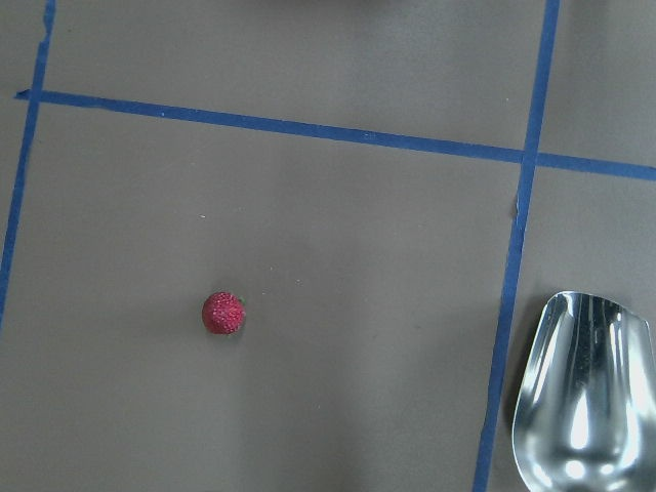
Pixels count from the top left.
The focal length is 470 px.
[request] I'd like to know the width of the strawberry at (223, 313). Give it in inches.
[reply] 1.2 inches
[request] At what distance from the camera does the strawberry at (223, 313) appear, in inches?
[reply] 13.6 inches
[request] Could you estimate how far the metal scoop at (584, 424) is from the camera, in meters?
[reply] 0.331 meters
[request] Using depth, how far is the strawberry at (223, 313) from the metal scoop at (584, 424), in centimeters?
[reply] 26.7 centimeters
